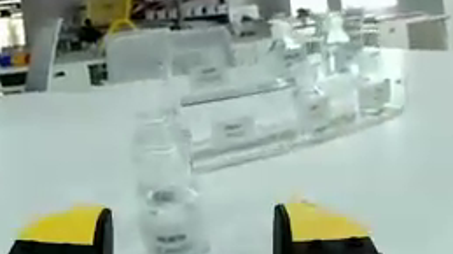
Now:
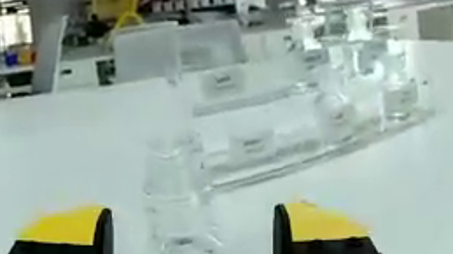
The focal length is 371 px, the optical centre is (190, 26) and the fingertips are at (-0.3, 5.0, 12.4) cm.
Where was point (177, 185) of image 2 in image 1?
[160, 141]
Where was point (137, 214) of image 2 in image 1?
[126, 176]
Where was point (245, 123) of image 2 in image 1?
[227, 111]
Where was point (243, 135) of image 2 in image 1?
[225, 120]
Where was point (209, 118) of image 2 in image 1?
[194, 107]
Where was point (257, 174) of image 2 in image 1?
[238, 157]
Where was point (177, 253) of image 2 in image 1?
[162, 208]
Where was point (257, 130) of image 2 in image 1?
[238, 116]
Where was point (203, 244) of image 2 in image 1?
[184, 198]
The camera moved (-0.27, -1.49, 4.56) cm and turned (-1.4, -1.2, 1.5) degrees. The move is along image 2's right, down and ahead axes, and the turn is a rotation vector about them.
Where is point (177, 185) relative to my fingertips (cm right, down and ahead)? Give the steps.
Match in image 1: (160, 141)
Lens distortion: too large to triangulate
Depth ≈ 18.8 cm
Right of the camera ≈ -0.7 cm
Down from the camera ≈ 8.6 cm
Offset = (right, down, depth) - fingertips = (-0.7, 8.6, 18.8) - (-0.3, 5.0, 12.4) = (-0.4, 3.6, 6.4) cm
If I closed now, would that point be between the fingertips? no
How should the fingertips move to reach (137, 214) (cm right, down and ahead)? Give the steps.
Match in image 1: (126, 176)
Lens distortion: too large to triangulate
Depth ≈ 31.0 cm
Right of the camera ≈ -4.9 cm
Down from the camera ≈ 17.4 cm
Offset = (right, down, depth) - fingertips = (-4.9, 17.4, 31.0) - (-0.3, 5.0, 12.4) = (-4.6, 12.4, 18.6) cm
If I closed now, would that point be between the fingertips? no
